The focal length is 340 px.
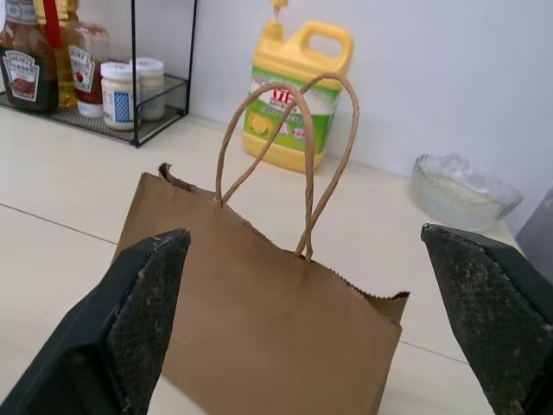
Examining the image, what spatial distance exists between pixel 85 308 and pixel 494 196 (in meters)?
0.662

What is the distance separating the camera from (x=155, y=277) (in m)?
0.077

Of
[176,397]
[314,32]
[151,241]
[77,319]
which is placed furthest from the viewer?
[314,32]

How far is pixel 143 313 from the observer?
7.0 cm

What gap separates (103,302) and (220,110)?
67.0cm

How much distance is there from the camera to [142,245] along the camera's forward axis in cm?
8.2

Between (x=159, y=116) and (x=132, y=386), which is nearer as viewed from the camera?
(x=132, y=386)

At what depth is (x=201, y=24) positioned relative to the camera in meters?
0.620

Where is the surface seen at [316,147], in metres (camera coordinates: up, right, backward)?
(0.097, 0.070, -0.556)

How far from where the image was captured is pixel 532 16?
0.501 meters

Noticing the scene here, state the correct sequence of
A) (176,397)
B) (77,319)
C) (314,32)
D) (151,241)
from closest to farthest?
1. (77,319)
2. (151,241)
3. (176,397)
4. (314,32)

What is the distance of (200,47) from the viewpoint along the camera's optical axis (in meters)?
0.640

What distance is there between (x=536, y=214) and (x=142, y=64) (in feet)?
2.453

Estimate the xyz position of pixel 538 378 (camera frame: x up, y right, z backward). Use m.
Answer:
(-0.031, 0.048, -0.061)

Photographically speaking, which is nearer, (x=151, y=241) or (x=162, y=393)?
(x=151, y=241)

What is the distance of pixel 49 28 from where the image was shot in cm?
53.3

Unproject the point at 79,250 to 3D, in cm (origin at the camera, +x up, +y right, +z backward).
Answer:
(-4.4, -19.9, -34.7)

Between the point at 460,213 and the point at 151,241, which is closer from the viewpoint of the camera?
the point at 151,241

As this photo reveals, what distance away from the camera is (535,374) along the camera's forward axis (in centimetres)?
6.1

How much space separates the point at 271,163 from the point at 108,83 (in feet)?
0.959

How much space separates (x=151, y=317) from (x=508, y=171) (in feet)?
2.287

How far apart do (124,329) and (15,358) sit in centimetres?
26.1

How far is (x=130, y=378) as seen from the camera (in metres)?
0.064
